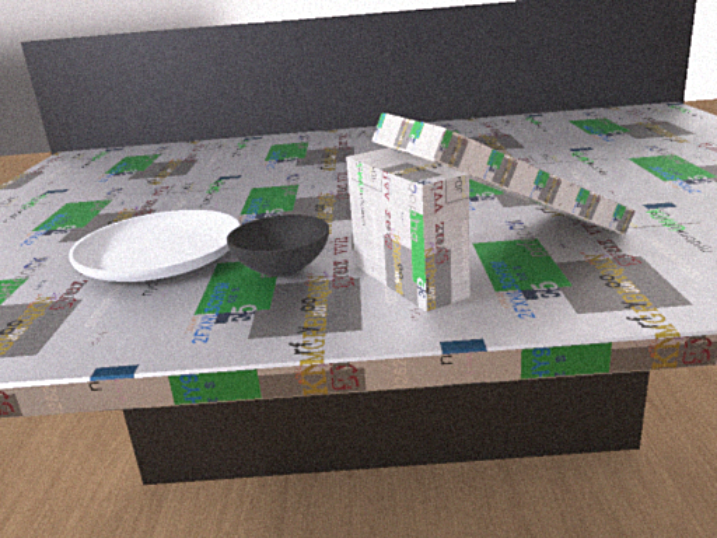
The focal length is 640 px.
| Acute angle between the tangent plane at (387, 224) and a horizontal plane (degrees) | 90 |
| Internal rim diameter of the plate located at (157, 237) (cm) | 16 |
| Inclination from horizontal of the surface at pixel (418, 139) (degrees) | 62 |
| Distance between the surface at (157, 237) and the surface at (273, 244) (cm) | 16 |
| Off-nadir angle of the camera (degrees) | 66 |
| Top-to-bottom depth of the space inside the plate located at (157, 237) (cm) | 2 |
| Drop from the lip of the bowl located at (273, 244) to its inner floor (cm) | 3 |
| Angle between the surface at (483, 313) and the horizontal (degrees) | 0 |
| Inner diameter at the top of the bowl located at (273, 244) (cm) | 9 |
